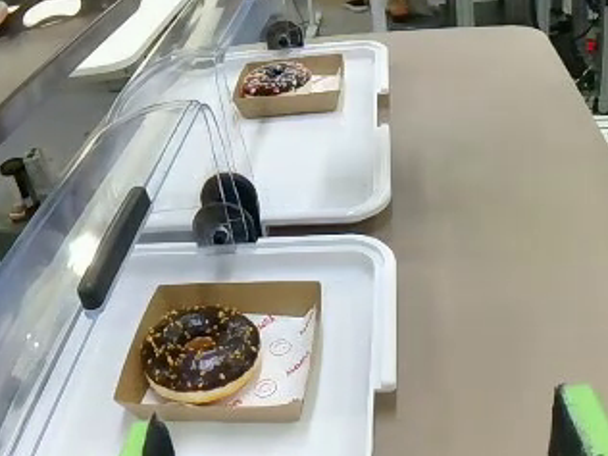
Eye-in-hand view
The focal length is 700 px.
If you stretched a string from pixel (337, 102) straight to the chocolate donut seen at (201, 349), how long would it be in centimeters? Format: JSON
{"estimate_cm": 44.9}

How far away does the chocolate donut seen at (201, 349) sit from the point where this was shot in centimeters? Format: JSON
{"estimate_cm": 52.4}

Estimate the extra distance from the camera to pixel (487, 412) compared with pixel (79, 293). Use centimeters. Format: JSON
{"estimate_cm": 15.7}

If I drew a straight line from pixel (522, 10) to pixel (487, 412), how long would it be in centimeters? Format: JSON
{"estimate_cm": 294.7}

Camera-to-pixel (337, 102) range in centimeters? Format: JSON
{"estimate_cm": 87.6}

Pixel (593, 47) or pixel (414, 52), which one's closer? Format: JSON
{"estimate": "pixel (414, 52)"}

